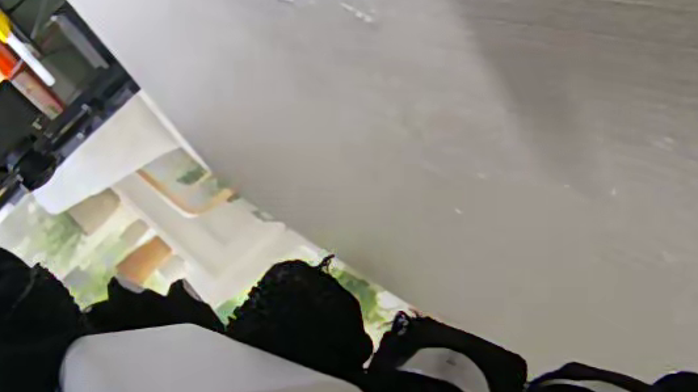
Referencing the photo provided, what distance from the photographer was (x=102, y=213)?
3.472 ft

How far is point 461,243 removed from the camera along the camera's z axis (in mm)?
478

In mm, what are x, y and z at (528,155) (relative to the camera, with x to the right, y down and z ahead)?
(77, -17, 325)

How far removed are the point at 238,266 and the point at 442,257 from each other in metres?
0.384

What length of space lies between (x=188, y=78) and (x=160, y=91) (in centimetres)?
16.4

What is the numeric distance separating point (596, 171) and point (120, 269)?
78.5 cm

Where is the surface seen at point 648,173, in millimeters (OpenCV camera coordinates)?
(106, -7, 269)

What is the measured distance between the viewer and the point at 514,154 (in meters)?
0.334

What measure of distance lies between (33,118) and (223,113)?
453 mm

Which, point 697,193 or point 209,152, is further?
point 209,152

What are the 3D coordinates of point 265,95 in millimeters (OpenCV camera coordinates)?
(-66, -77, 561)

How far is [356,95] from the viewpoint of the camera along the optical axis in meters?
0.421

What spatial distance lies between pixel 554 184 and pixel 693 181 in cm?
7.6

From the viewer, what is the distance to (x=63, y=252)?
3.336 ft

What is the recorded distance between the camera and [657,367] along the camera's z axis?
1.279ft

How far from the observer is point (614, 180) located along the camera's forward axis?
0.288 m

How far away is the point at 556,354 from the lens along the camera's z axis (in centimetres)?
49.5

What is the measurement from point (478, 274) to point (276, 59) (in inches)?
7.79

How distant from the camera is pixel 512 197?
36.8 centimetres
